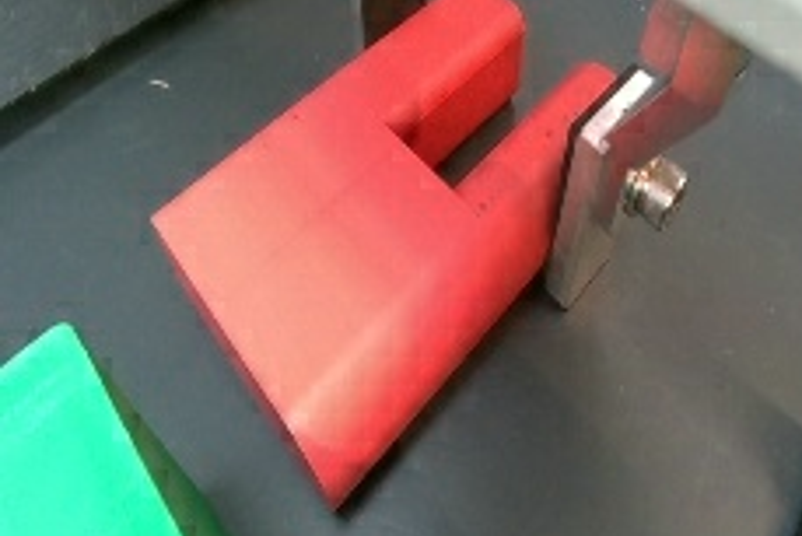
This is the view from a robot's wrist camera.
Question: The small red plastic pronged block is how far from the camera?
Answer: 11.1 centimetres

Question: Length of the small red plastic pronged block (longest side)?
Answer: 10.8 centimetres

